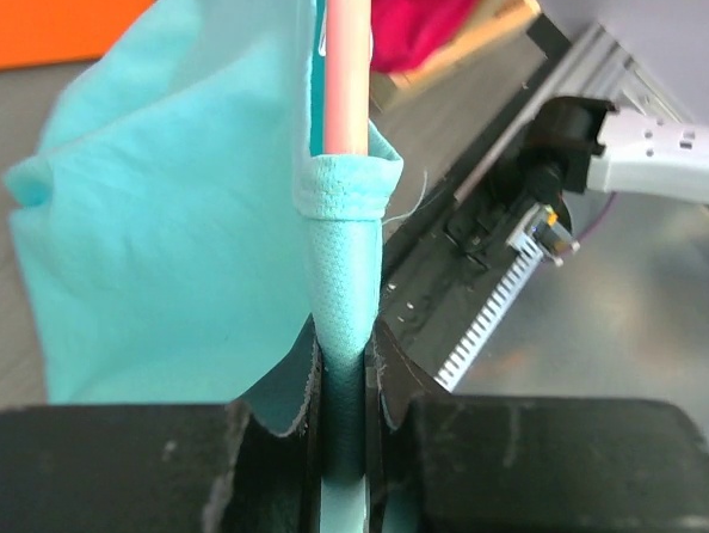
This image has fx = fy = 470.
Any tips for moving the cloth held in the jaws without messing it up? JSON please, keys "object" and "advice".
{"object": "cloth in the gripper", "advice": "Keep a firm grip on the fabric and move slowly so it doesn't swing or snag on the nearby hardware."}
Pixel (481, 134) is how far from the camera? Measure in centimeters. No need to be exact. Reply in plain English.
Relative to the camera, pixel (481, 134) sits at a depth of 57 cm.
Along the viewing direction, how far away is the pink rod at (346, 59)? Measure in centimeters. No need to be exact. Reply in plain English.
The camera is separated from the pink rod at (346, 59) by 11 cm.
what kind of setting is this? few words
robot workspace, likely a lab
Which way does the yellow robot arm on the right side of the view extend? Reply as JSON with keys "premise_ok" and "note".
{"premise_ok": false, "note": "The arm on the right is white with a black joint, not yellow; it extends off the right edge of the view."}
